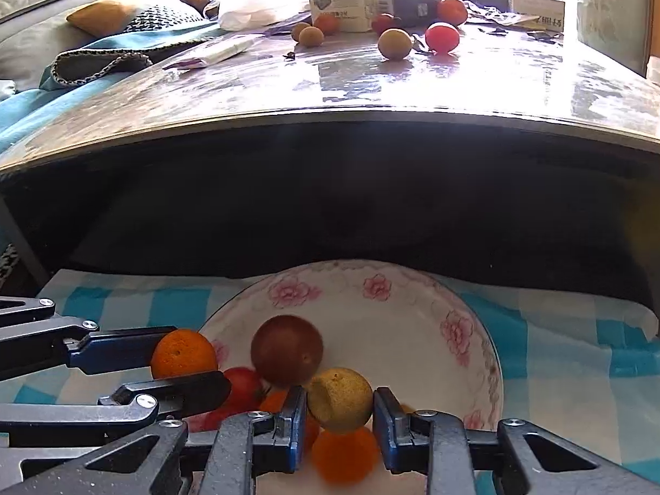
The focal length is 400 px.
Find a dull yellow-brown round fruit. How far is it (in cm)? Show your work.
Position in the image: (339, 399)
Endpoints: (333, 367), (348, 432)
Apparent size = √((348 − 333)² + (432 − 367)²) = 67 px
Real size ≈ 2.4 cm
Distance from the camera = focal length × real size / apparent size = 400 × 2.4 / 67 = 14.3 cm
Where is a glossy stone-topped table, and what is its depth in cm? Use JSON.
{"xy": [365, 96], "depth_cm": 19.0}
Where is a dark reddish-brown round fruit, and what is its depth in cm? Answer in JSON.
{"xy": [287, 351], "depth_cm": 21.7}
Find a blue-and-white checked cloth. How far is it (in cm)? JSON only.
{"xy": [609, 378], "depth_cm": 20.5}
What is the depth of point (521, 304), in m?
0.245
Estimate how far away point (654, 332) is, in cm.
23.1
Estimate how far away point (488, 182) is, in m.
0.202
